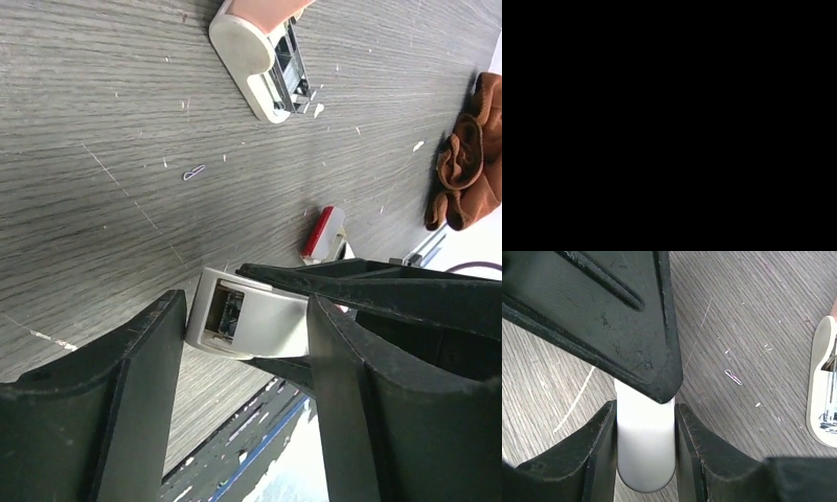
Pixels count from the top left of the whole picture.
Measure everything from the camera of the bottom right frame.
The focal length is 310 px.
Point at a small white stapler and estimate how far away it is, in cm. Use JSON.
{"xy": [645, 451], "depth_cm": 11.4}
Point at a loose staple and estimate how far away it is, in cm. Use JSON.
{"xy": [734, 378], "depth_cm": 17.6}
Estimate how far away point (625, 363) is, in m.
0.102
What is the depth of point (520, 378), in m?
0.193
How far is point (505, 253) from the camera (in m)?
0.079
